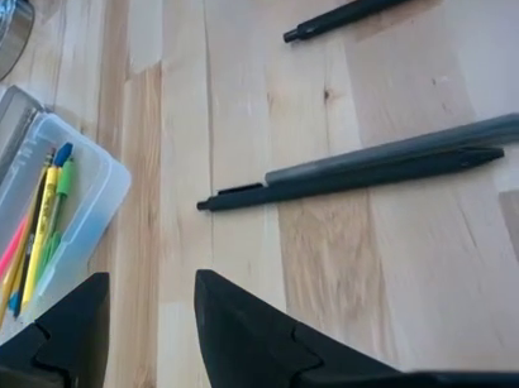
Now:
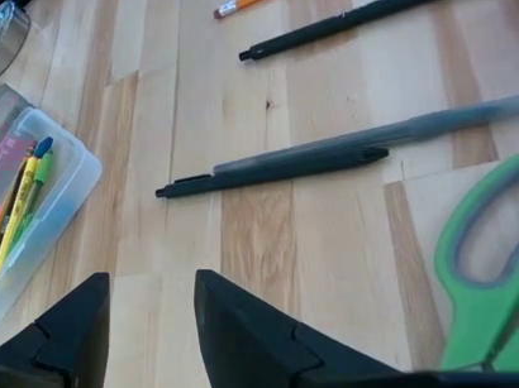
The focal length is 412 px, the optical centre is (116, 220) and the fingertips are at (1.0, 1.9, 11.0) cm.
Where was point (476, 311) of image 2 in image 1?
out of view
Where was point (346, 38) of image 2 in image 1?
[425, 5]
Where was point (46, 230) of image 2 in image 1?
[75, 253]
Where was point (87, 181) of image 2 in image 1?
[116, 195]
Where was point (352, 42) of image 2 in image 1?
[434, 10]
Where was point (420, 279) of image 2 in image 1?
out of view
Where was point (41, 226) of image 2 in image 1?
[69, 249]
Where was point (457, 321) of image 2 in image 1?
out of view
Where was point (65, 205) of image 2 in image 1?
[93, 223]
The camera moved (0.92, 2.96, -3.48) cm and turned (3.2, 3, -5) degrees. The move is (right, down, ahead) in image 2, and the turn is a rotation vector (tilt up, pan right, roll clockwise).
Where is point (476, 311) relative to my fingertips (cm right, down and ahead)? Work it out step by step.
In image 1: out of view, so can't triangulate
Depth by eye ≈ 15.7 cm
Right of the camera ≈ 13.9 cm
Down from the camera ≈ 3.5 cm
Offset = (right, down, depth) - fingertips = (13.9, 3.5, 15.7) - (1.0, 1.9, 11.0) = (12.9, 1.6, 4.7) cm
Would the fingertips close on that exact spot? no
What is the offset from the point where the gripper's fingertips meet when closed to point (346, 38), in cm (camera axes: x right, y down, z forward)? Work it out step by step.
In image 1: (425, 5)
Lens distortion: small
Without the rotation = (425, 5) rotated by (-3.2, -3, 5) degrees = (401, 66)
Shift in x = 401 - 346 = 55 px
Pixels from centre = 401 - 116 = 285 px
Depth = (focal length * move right - pixels from centre * move ahead) / shift = (412 * 0.92 - 285 * (-3.48)) / 55 = (379.04 - (-991.8)) / 55 = 1370.84 / 55 = 24.9 cm
Right of the camera ≈ 14.1 cm
Down from the camera ≈ -11.2 cm
Offset = (right, down, depth) - fingertips = (14.1, -11.2, 24.9) - (1.0, 1.9, 11.0) = (13.1, -13.1, 13.9) cm
Would the fingertips close on that exact spot? no
